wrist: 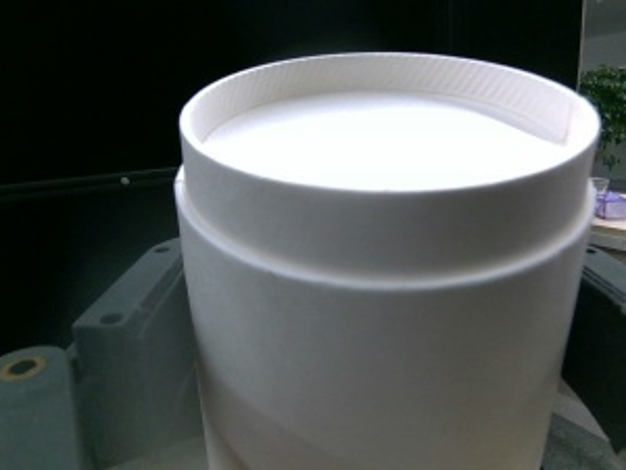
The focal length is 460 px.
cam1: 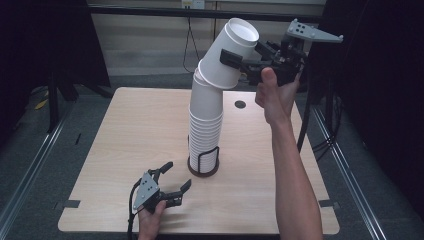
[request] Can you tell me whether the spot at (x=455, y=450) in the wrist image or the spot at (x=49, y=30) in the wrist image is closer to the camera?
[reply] the spot at (x=455, y=450) in the wrist image
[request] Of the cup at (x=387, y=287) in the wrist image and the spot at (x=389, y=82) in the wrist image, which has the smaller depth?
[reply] the cup at (x=387, y=287) in the wrist image
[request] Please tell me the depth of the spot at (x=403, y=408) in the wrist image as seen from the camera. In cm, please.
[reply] approximately 6 cm
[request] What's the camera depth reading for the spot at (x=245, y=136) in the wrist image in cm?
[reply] approximately 8 cm
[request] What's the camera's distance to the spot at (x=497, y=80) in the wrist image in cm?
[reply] approximately 9 cm
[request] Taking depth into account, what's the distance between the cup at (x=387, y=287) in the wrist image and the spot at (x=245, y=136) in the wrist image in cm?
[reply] approximately 4 cm
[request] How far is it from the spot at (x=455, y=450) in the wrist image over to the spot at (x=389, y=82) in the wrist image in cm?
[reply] approximately 7 cm
